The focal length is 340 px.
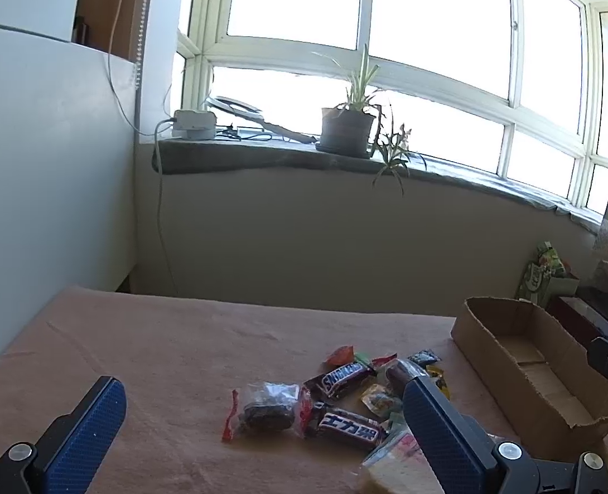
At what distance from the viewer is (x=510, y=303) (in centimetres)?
46.9

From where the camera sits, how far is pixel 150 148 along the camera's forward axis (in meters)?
0.74

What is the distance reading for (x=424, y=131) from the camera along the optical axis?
1560mm

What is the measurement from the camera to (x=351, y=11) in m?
1.36

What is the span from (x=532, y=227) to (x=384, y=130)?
61.3 centimetres

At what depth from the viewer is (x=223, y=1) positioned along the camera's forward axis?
1.25 m

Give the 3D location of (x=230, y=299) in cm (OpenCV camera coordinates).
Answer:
(-19.5, 13.9, 88.6)

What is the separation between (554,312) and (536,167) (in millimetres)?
1225

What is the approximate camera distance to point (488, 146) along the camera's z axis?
162.3cm

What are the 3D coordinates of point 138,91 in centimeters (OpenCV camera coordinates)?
(-37.9, -38.3, 69.0)

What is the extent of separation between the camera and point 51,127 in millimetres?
382

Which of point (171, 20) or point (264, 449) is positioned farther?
point (171, 20)

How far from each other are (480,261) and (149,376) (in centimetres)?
95.0

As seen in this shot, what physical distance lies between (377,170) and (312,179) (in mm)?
164

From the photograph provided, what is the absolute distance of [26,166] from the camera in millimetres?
336

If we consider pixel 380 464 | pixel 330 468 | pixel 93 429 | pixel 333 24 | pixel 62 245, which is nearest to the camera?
pixel 93 429

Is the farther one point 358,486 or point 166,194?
point 166,194

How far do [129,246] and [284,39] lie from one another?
117.4 cm

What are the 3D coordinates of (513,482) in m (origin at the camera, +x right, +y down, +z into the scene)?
(0.048, 0.049, 0.051)

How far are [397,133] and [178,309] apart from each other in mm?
563

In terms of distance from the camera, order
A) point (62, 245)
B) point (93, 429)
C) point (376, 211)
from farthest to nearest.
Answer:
point (376, 211), point (62, 245), point (93, 429)

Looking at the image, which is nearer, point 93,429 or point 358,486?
point 93,429

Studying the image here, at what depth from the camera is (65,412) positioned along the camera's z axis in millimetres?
235
